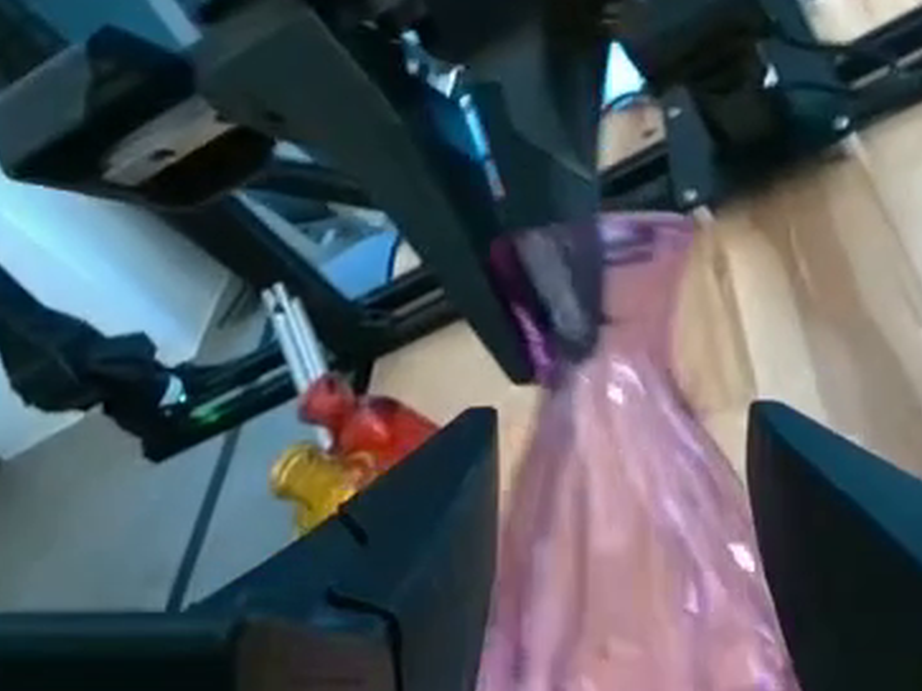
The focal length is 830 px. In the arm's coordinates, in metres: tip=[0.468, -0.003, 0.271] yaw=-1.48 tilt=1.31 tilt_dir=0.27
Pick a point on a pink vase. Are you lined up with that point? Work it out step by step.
Pink vase: pixel (636, 664)
Where the gripper would land if lowered straight down: (746, 575)
Error right in the picture ~ -0.022 m
Error up in the picture ~ -0.007 m
Picture right, in the arm's axes = (cos(yaw), sin(yaw)) = (cos(-1.48), sin(-1.48)) = (0.091, -0.996)
Picture up, in the arm's axes = (-sin(yaw), cos(yaw)) = (0.996, 0.091)
Move = error right * picture right + error up * picture up = -0.022 * (0.091, -0.996) + (-0.007) * (0.996, 0.091) = (-0.009, 0.021) m
New position = tip + move = (0.468, -0.003) + (-0.009, 0.021) = (0.459, 0.018) m
Distance to move = sqrt((-0.009)**2 + 0.021**2) = 0.023 m
Lined up (within 0.02 m)? 0.023 >= 0.02, so no
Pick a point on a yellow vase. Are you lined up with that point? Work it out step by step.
Yellow vase: pixel (313, 483)
Where the gripper would land if lowered straight down: (746, 575)
Error right in the picture ~ -0.258 m
Error up in the picture ~ 0.203 m
Picture right, in the arm's axes = (cos(yaw), sin(yaw)) = (cos(-1.48), sin(-1.48)) = (0.091, -0.996)
Picture up, in the arm's axes = (-sin(yaw), cos(yaw)) = (0.996, 0.091)
Move = error right * picture right + error up * picture up = -0.258 * (0.091, -0.996) + 0.203 * (0.996, 0.091) = (0.179, 0.275) m
New position = tip + move = (0.468, -0.003) + (0.179, 0.275) = (0.647, 0.272) m
Distance to move = sqrt(0.179**2 + 0.275**2) = 0.328 m
Lined up (within 0.02 m)? 0.328 >= 0.02, so no
